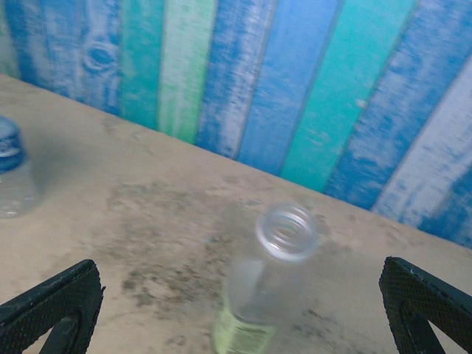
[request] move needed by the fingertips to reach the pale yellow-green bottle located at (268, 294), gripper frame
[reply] Travel 2.0 cm to the right, 9.2 cm down and 6.8 cm forward.
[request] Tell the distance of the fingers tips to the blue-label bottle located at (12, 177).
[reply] The blue-label bottle located at (12, 177) is 38.4 cm away.
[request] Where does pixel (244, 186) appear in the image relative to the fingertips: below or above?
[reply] Pixel (244, 186) appears above the fingertips in the image.
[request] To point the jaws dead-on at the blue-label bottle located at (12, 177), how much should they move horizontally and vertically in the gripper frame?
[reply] The in-plane displacement from the gripper axis to the blue-label bottle located at (12, 177) amounts to 28.4 cm to the left and 9.4 cm down.
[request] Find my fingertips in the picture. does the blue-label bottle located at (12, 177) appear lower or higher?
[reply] The blue-label bottle located at (12, 177) is higher in the picture.
